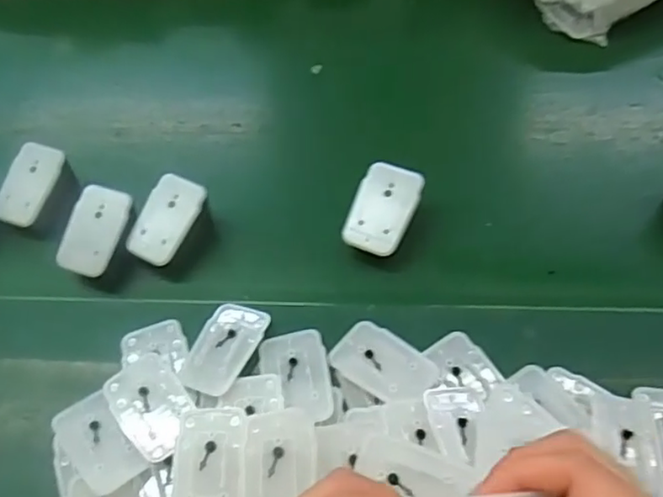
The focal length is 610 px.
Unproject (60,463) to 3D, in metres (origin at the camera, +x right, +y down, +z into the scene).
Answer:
(-0.175, 0.139, 0.389)

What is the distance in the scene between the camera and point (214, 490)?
14.03 inches

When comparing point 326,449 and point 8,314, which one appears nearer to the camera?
point 326,449

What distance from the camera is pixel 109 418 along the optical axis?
39.7cm

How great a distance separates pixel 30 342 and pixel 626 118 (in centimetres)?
51.4

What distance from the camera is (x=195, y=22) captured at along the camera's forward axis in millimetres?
759

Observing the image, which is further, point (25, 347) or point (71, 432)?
point (25, 347)

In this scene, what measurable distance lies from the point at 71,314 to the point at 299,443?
21.5 cm

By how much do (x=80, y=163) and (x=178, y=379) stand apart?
23.0 cm

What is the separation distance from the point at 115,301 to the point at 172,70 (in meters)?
0.416

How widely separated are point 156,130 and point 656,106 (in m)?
0.440

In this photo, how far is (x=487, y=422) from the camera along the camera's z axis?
378 millimetres

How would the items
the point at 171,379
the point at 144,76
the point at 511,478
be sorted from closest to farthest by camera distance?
the point at 511,478 < the point at 171,379 < the point at 144,76

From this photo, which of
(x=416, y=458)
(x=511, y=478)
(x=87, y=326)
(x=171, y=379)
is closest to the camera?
(x=511, y=478)

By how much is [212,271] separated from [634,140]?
1.187 feet

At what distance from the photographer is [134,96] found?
78.4 cm

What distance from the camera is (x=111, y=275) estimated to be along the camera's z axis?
47.9 cm

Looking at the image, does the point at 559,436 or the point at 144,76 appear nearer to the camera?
the point at 559,436

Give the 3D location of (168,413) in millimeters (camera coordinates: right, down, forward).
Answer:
(-108, 109, 401)

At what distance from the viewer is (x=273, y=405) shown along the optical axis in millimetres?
394

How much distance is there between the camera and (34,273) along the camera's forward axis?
1.545 feet

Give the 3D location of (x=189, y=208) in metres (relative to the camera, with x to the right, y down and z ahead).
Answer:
(-0.109, -0.031, 0.464)

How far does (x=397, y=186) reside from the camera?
0.461 m
